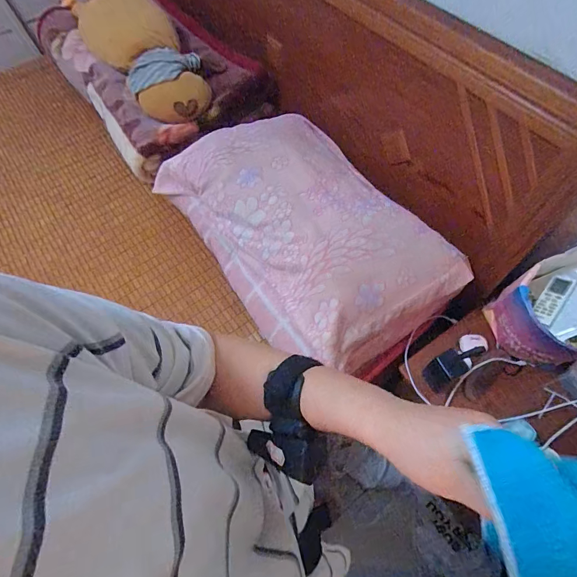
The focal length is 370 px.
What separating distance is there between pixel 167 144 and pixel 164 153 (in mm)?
29

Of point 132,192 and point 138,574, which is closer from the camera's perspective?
point 138,574

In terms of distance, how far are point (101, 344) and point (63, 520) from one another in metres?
0.093

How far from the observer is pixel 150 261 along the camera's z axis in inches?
42.19

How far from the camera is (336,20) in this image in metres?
0.903

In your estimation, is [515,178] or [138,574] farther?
[515,178]

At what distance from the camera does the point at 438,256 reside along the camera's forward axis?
0.745 metres

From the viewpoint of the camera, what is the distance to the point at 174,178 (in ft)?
3.280

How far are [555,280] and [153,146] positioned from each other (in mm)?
1066

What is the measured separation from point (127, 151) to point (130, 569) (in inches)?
45.37

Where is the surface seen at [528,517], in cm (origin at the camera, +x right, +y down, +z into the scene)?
(13.0, 12.3, 19.7)

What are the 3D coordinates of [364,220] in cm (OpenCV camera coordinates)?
(16.1, -14.5, 76.8)

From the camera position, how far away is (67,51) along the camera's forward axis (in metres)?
1.346

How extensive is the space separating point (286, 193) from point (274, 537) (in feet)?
2.159

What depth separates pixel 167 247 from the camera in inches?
42.33

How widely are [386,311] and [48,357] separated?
2.068 ft

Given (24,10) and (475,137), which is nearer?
(475,137)

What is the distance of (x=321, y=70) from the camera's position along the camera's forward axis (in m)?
1.057

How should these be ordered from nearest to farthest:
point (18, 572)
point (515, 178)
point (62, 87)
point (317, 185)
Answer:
1. point (18, 572)
2. point (515, 178)
3. point (317, 185)
4. point (62, 87)

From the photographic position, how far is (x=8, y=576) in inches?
5.67

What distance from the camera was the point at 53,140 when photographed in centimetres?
135.2

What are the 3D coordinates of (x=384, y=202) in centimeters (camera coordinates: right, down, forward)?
(21.3, -19.1, 80.3)

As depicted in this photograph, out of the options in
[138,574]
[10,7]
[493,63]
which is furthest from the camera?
[10,7]
